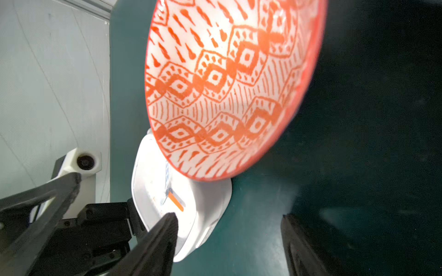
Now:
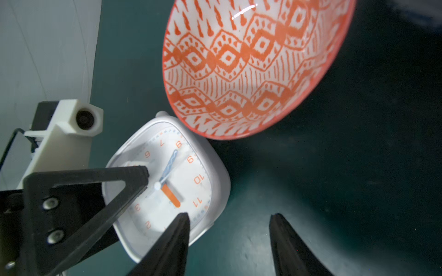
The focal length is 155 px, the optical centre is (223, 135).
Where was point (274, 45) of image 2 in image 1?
[259, 55]
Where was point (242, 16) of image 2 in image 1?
[221, 31]
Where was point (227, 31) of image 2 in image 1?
[209, 50]
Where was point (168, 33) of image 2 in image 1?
[147, 67]
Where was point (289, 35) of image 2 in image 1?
[273, 42]
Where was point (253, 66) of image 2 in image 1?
[241, 82]
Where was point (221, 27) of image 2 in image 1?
[202, 48]
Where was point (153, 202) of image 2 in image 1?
hidden
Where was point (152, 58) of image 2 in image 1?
hidden
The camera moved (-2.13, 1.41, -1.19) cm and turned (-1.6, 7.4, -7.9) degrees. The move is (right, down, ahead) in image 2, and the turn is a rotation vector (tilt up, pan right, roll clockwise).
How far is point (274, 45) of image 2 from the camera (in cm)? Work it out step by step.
Match in image 1: (259, 55)
Lens distortion: small, but non-square pixels can throw off triangulation
Depth by eye ~ 11.8 cm
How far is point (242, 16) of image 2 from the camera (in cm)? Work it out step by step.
Match in image 1: (221, 31)
Lens distortion: small, but non-square pixels can throw off triangulation
Depth by eye ~ 12.6 cm
